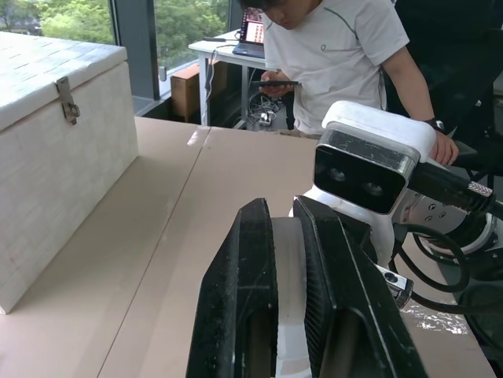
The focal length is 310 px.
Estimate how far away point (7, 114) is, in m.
0.267
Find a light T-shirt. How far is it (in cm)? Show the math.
Pixel: (335, 53)
Endpoints: (287, 75), (404, 46)
Size in pixels = √((404 - 287)² + (75 - 46)²) = 121 px
Real size ≈ 37.0 cm
Distance from the camera = focal length × real size / size in pixels = 310 × 37.0 / 121 = 94.8 cm
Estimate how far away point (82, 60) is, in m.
0.376
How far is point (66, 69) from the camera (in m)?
0.344
